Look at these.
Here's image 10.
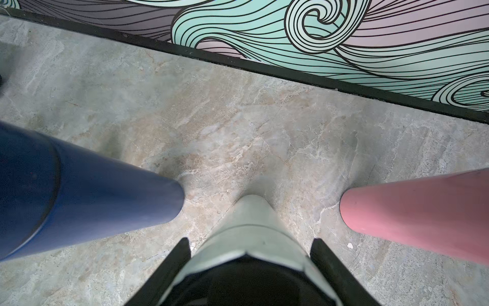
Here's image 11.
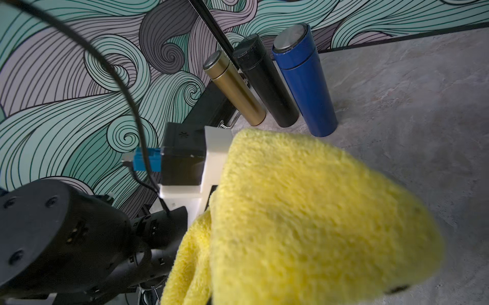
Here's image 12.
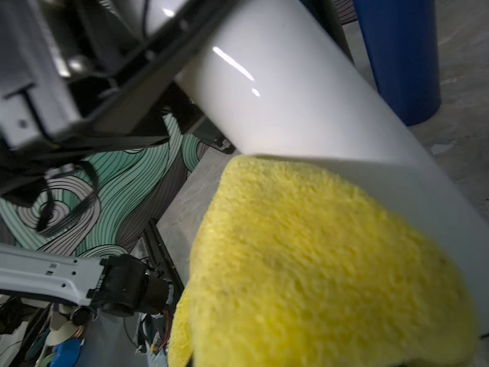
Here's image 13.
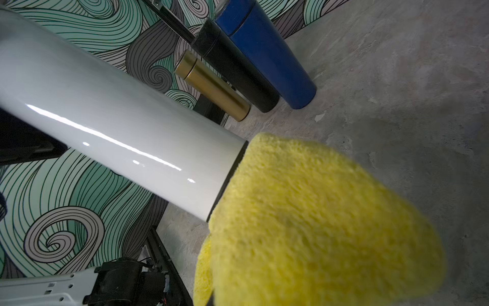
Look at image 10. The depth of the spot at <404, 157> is 31 cm.
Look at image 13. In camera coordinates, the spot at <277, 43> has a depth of 28 cm.
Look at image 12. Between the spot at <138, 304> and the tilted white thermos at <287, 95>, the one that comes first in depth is the tilted white thermos at <287, 95>.
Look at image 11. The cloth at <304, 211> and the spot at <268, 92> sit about 38 cm from each other.
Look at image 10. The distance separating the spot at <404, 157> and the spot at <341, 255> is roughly 20 cm.
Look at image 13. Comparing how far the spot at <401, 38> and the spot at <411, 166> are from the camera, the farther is the spot at <401, 38>.
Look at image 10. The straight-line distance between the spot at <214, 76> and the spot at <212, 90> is 3 cm.
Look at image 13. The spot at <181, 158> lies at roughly 10 cm from the camera.
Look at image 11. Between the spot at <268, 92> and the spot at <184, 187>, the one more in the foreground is the spot at <184, 187>.
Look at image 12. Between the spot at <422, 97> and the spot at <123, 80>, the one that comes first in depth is the spot at <123, 80>.
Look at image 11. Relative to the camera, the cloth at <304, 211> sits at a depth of 5 cm.
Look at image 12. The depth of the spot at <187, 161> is 72 cm.
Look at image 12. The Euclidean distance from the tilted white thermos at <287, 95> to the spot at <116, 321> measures 68 cm.
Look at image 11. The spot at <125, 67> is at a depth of 58 cm.
